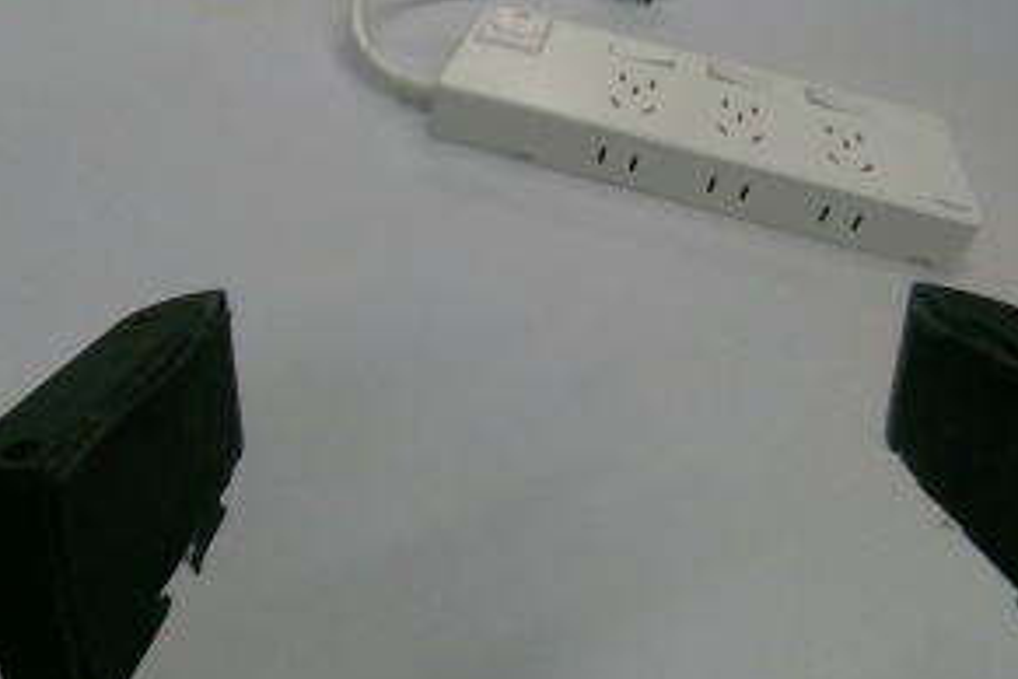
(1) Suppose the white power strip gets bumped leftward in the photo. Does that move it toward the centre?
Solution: Yes.
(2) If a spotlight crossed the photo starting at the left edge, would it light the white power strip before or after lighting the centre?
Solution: After.
